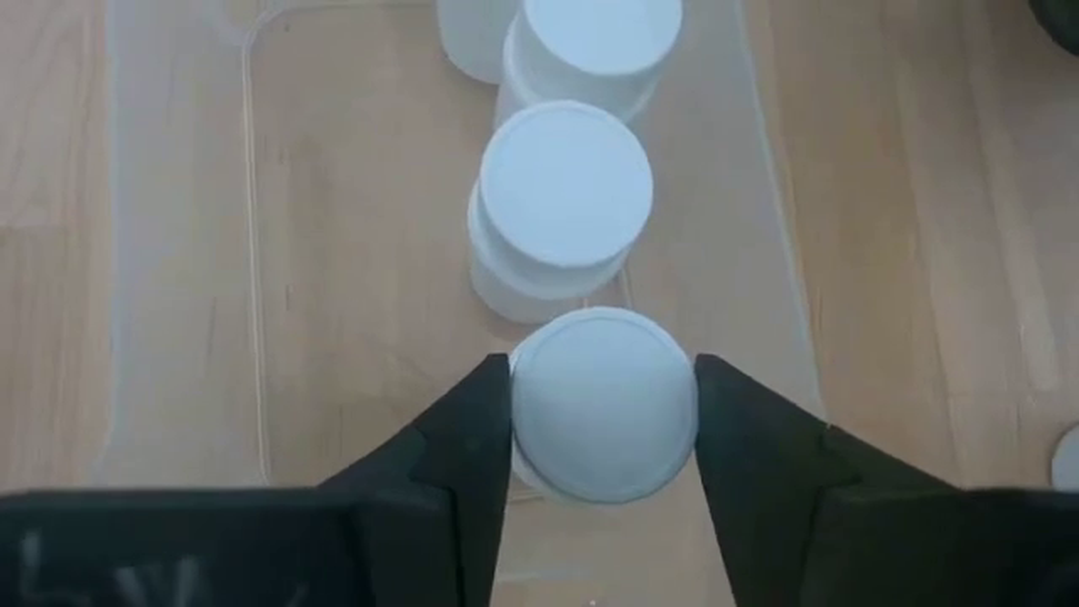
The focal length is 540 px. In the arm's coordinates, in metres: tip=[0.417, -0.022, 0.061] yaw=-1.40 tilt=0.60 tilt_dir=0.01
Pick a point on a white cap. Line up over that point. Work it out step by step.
White cap: at (604, 381)
Where the gripper would land: (589, 395)
Gap right in the image ≈ -0.001 m
Gap up in the image ≈ 0.001 m
Image right, in the arm's axes = (cos(yaw), sin(yaw)) = (cos(-1.40), sin(-1.40)) = (0.170, -0.985)
Image up, in the arm's axes = (-sin(yaw), cos(yaw)) = (0.985, 0.170)
Move = gap right × image right + gap up × image up = -0.001 × (0.170, -0.985) + 0.001 × (0.985, 0.170) = (0.001, 0.001) m
Target = tip + move = (0.417, -0.022) + (0.001, 0.001) = (0.418, -0.021) m
Length of the move = √(0.001² + 0.001²) = 0.001 m
Lined up before moving (within 0.02 m)? 0.001 < 0.02, so yes
